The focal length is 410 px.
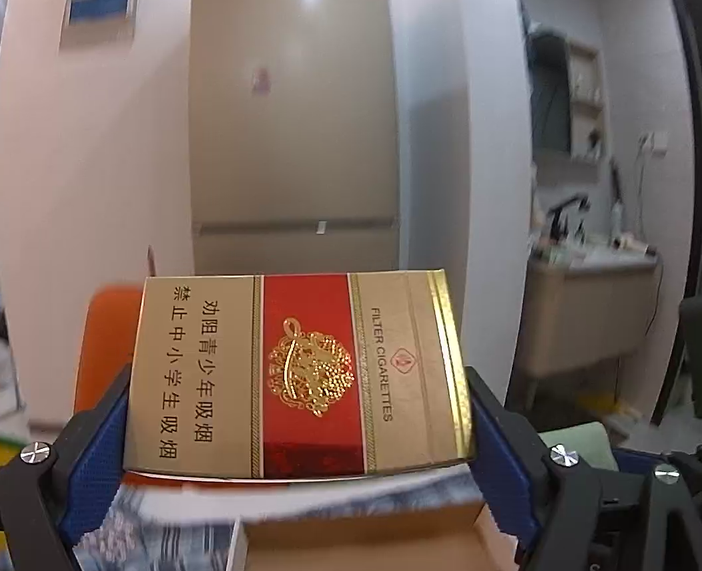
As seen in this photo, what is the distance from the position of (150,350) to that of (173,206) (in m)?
1.439

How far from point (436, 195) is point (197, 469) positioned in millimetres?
1388

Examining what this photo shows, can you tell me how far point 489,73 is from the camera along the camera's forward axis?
110.6cm

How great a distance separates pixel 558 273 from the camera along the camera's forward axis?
4.284 feet

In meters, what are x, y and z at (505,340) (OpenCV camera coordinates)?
(0.531, 0.190, 1.327)

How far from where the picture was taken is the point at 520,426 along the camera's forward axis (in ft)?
0.287

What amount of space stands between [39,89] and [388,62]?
1.319 m

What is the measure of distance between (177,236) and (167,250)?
68 mm

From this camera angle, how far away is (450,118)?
123.8 centimetres

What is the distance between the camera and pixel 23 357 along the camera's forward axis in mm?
1337

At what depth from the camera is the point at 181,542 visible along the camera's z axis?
316 millimetres

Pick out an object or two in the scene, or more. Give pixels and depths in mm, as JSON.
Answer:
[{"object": "cardboard box", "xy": [364, 566], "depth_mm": 312}]

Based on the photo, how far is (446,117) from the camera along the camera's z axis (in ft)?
4.116

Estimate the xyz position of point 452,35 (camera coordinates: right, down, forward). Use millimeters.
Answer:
(356, -791, 1122)

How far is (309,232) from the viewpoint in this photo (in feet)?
3.281

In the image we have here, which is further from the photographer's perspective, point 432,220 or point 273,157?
point 432,220

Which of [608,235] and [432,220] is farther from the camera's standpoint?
[608,235]

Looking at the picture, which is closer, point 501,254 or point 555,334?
point 501,254
